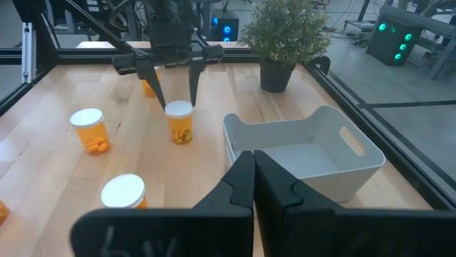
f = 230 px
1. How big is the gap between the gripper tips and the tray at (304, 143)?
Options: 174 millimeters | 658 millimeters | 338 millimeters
338 millimeters
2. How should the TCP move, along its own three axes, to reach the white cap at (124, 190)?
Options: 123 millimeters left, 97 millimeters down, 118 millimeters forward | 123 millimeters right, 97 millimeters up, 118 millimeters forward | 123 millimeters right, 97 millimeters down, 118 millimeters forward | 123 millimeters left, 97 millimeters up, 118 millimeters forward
123 millimeters left, 97 millimeters down, 118 millimeters forward
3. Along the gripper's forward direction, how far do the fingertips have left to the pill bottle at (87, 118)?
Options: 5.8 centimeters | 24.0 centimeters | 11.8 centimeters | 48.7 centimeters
24.0 centimeters
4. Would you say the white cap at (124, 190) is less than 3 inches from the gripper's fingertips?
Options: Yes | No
No
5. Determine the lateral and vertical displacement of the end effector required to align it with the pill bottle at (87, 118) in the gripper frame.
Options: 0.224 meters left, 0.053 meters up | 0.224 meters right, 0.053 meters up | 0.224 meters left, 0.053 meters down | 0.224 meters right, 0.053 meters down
0.224 meters left, 0.053 meters down
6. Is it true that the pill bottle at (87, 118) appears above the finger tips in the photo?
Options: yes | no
yes
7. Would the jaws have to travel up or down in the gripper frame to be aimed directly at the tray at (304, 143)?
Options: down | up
down
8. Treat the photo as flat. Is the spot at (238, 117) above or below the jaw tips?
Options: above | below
above
